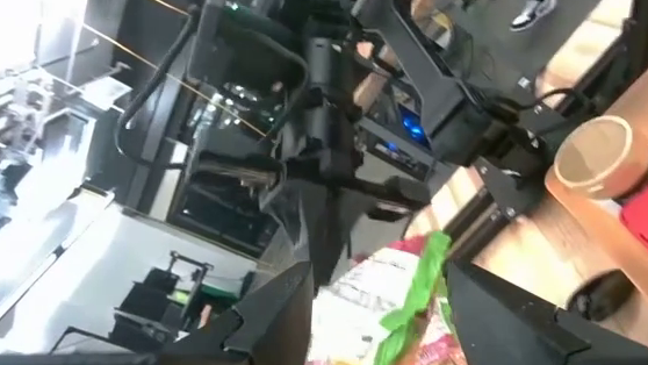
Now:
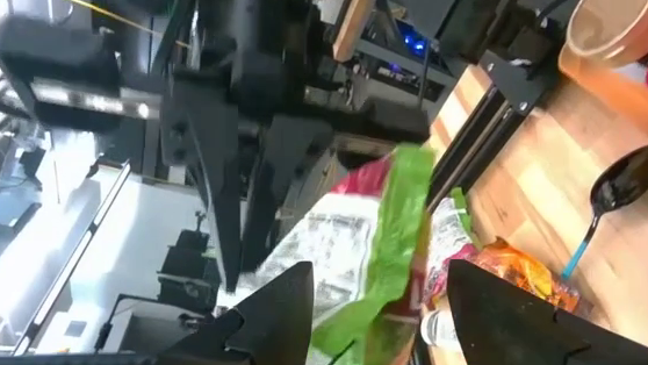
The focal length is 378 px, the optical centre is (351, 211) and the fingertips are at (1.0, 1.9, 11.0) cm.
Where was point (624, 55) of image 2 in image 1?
[601, 192]
